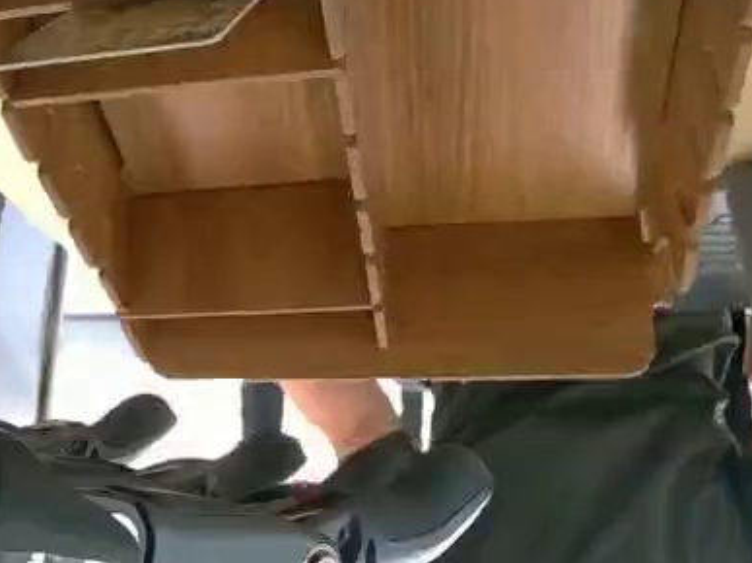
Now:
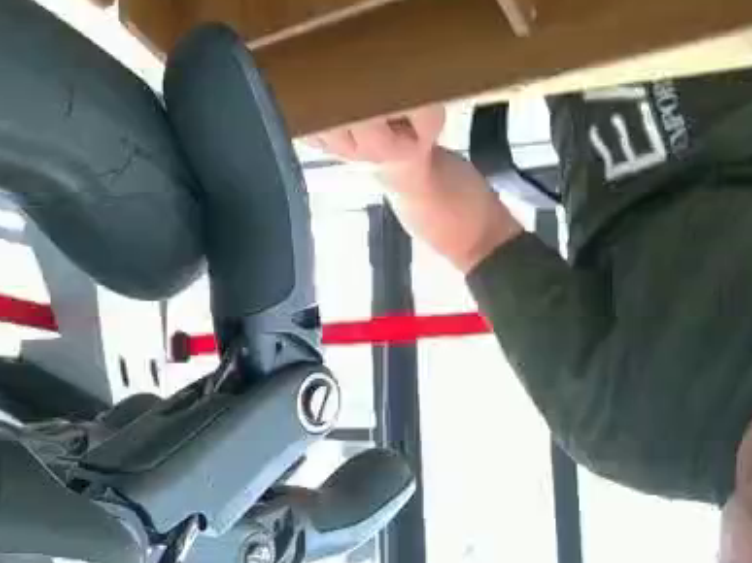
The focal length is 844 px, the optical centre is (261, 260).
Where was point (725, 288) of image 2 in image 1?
[545, 513]
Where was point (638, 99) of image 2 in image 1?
hidden
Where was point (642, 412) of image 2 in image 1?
out of view
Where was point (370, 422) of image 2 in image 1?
out of view
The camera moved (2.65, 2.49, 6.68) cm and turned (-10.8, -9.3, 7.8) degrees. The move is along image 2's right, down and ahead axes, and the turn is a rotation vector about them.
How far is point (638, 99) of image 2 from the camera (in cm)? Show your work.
In image 1: hidden, so can't triangulate
Depth by eye ≈ 86.5 cm
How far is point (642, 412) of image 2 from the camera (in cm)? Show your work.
In image 1: out of view, so can't triangulate
Depth by eye ≈ 80.5 cm
